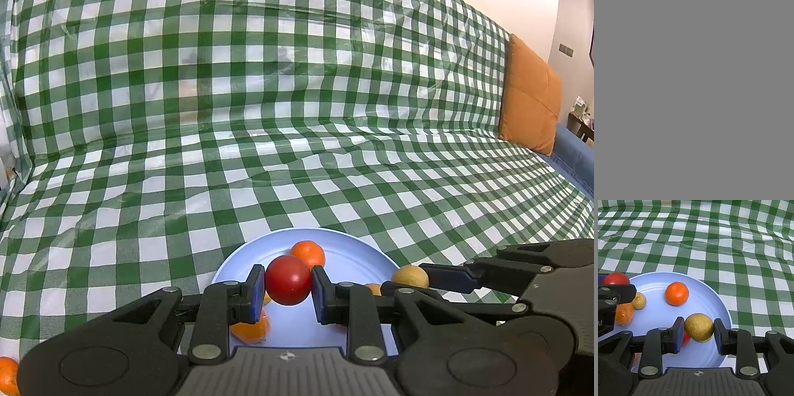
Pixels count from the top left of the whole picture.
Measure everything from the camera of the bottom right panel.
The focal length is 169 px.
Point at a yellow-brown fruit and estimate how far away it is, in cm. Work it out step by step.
Location: (699, 326)
Edges: (699, 313), (699, 342)
Size in pixels = 342 - 313 = 29 px
Physical size ≈ 2.5 cm
Distance = focal length × physical size / size in pixels = 169 × 2.5 / 29 = 14.6 cm
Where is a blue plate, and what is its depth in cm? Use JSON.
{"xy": [712, 302], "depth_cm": 26.6}
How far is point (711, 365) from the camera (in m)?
0.198
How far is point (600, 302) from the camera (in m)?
0.087
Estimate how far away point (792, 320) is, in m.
0.278
